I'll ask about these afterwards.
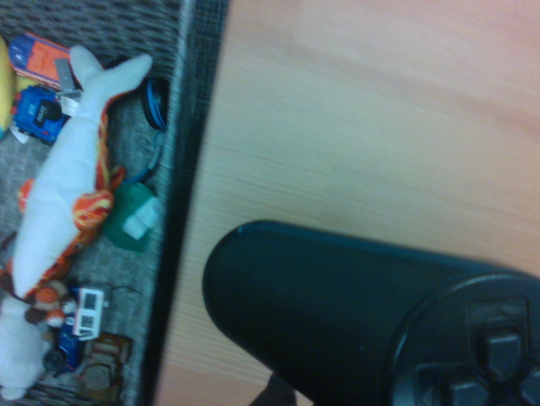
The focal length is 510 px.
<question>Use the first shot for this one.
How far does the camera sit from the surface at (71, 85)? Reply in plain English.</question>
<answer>That's 65.2 cm.</answer>
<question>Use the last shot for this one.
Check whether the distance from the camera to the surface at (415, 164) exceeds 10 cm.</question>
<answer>yes</answer>
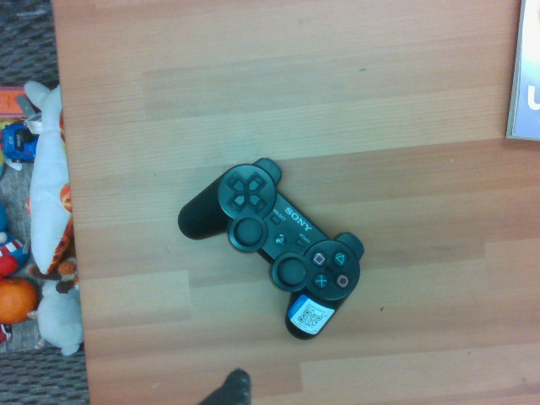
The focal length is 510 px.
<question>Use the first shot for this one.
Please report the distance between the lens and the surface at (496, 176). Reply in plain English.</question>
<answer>Close to 31.0 cm.</answer>
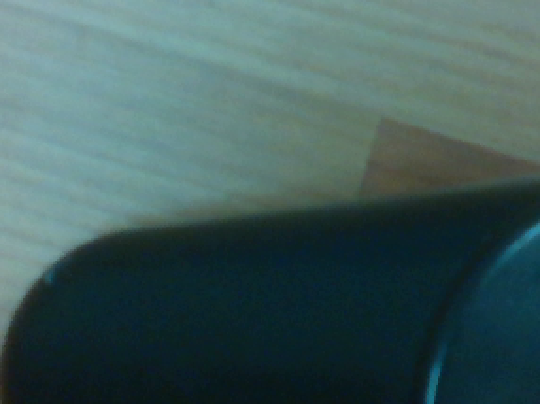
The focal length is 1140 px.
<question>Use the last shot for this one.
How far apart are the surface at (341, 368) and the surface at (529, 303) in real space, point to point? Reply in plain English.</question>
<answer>That's roughly 1.8 cm.</answer>
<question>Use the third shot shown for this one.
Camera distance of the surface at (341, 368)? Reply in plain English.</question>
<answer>The depth is 10.4 cm.</answer>
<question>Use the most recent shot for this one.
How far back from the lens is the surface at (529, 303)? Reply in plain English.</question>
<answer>Looks like 9.9 cm.</answer>
